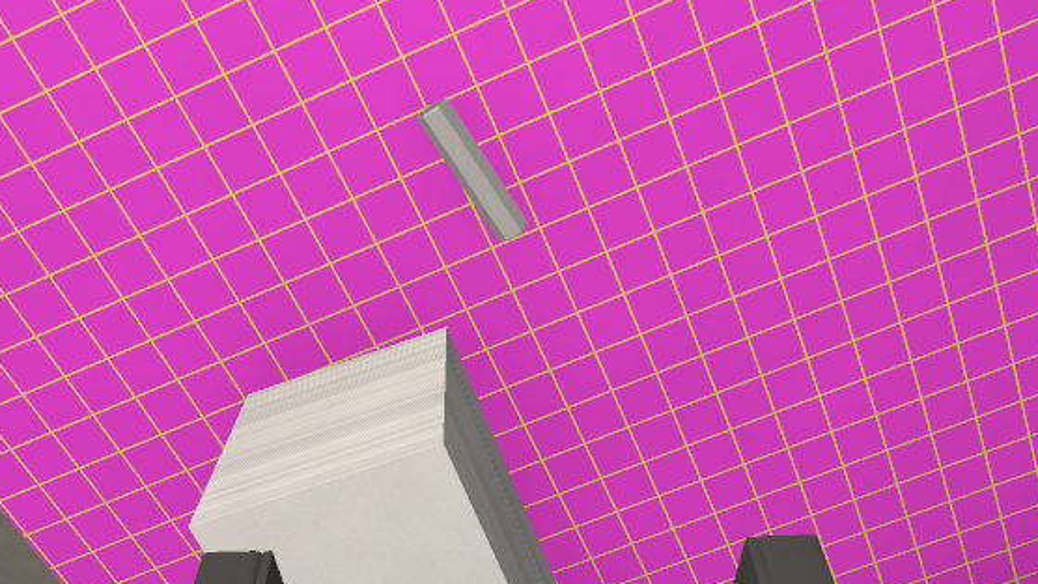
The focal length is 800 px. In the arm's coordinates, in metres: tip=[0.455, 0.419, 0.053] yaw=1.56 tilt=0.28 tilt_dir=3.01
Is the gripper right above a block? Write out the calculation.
Block: pixel (391, 527)
Where the gripper would land: (491, 347)
Offset right in the image ≈ -0.022 m
Offset up in the image ≈ -0.013 m
Image right, in the arm's axes = (cos(yaw), sin(yaw)) = (cos(1.56), sin(1.56)) = (0.011, 1.000)
Image up, in the arm's axes = (-sin(yaw), cos(yaw)) = (-1.000, 0.011)
Move = offset right × image right + offset up × image up = -0.022 × (0.011, 1.000) + (-0.013) × (-1.000, 0.011) = (0.013, -0.022) m
Target = tip + move = (0.455, 0.419) + (0.013, -0.022) = (0.468, 0.397) m
Distance to move = √(0.013² + (-0.022)²) = 0.026 m
Lined up (within 0.02 m)? 0.026 ≥ 0.02, so no
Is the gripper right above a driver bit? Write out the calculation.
Driver bit: pixel (473, 170)
Where the gripper would land: (491, 347)
Offset right in the image ≈ -0.003 m
Offset up in the image ≈ 0.048 m
Image right, in the arm's axes = (cos(yaw), sin(yaw)) = (cos(1.56), sin(1.56)) = (0.011, 1.000)
Image up, in the arm's axes = (-sin(yaw), cos(yaw)) = (-1.000, 0.011)
Move = offset right × image right + offset up × image up = -0.003 × (0.011, 1.000) + 0.048 × (-1.000, 0.011) = (-0.048, -0.002) m
Target = tip + move = (0.455, 0.419) + (-0.048, -0.002) = (0.407, 0.417) m
Distance to move = √((-0.048)² + (-0.002)²) = 0.048 m
Lined up (within 0.02 m)? 0.048 ≥ 0.02, so no
